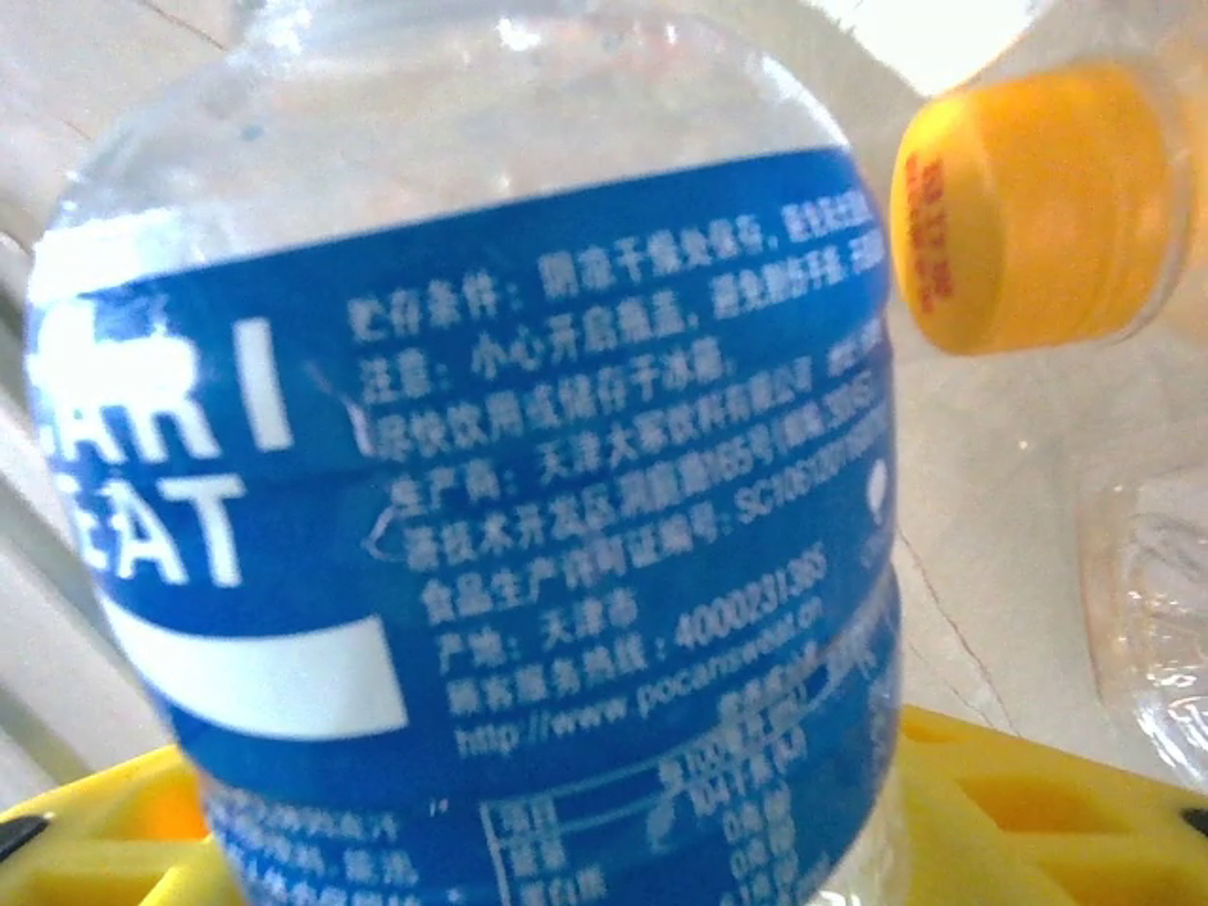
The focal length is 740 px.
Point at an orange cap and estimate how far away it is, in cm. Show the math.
Location: (1033, 206)
Edge pixels: (1004, 84), (1065, 343)
Apparent span = √((1065 - 1004)² + (343 - 84)²) = 266 px
True span ≈ 2.8 cm
Depth = focal length × true span / apparent span = 740 × 2.8 / 266 = 7.8 cm
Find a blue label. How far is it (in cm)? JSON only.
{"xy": [484, 518], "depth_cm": 4.6}
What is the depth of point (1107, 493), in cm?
12.3
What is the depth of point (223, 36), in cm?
10.8
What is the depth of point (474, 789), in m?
0.048
